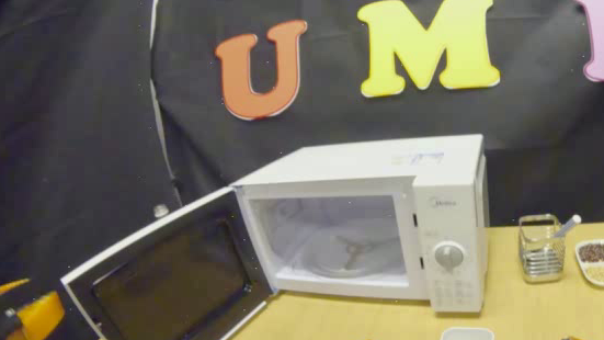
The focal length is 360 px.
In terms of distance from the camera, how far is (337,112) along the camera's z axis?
3.165 feet

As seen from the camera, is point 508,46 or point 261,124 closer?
point 508,46

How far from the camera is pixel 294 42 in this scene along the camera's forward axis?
37.99 inches

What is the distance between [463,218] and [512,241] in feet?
1.145

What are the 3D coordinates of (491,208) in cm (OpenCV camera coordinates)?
(48.5, 11.2, 80.5)

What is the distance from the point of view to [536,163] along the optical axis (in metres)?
0.725

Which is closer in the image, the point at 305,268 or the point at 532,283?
the point at 532,283

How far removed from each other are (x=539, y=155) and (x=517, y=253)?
31.4cm

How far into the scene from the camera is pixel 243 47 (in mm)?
1022

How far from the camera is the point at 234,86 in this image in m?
1.067

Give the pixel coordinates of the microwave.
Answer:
[365, 228]

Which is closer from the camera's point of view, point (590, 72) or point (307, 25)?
point (590, 72)

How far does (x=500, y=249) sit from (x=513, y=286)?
15.5cm

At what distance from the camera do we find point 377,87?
0.909 meters

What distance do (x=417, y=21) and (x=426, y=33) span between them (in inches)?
1.96

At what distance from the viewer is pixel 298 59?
3.190ft

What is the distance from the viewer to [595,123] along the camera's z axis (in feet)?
2.046

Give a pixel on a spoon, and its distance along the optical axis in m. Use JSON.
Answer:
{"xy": [567, 227], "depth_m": 0.433}

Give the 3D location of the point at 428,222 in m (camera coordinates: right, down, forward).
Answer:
(0.164, 0.078, 0.435)
